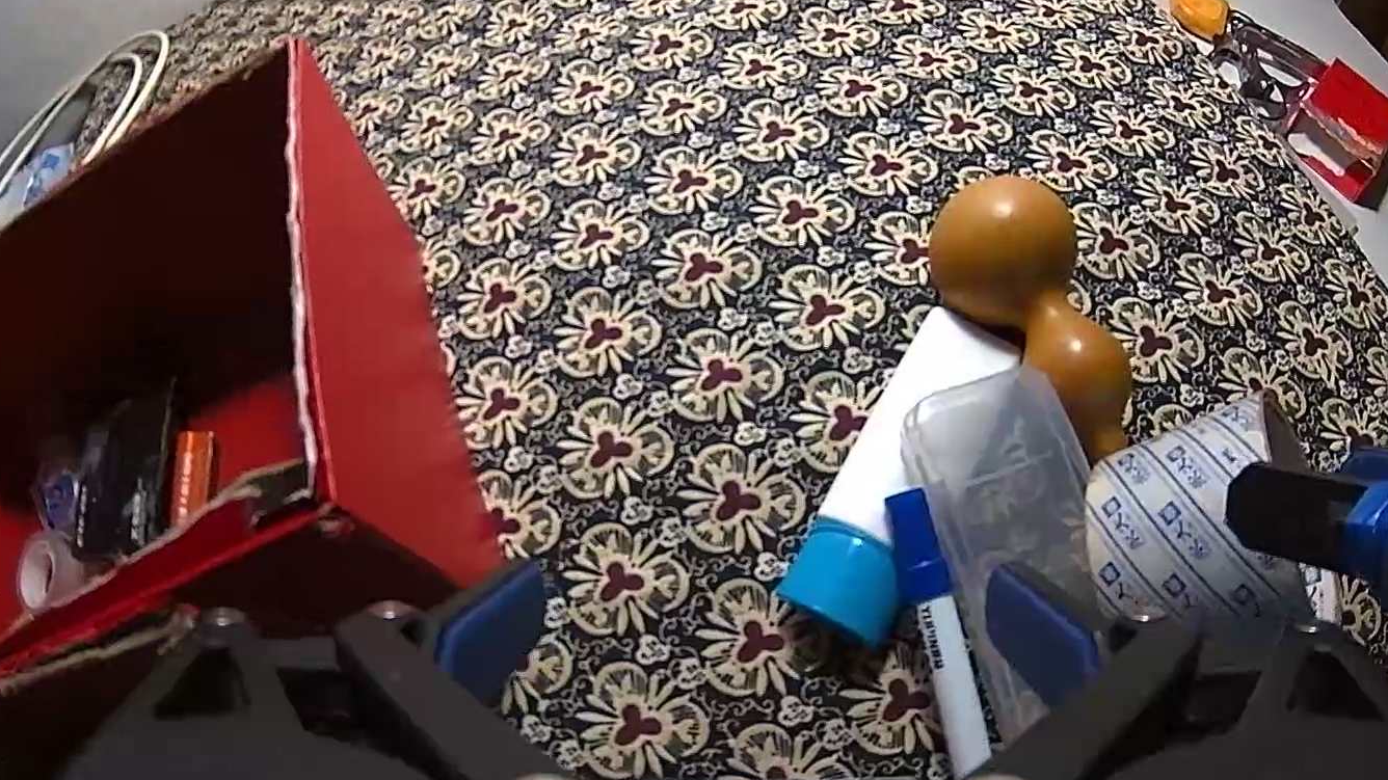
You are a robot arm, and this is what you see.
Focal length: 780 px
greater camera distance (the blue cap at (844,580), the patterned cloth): patterned cloth
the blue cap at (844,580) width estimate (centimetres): 3.5
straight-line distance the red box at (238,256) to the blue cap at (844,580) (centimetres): 28.3
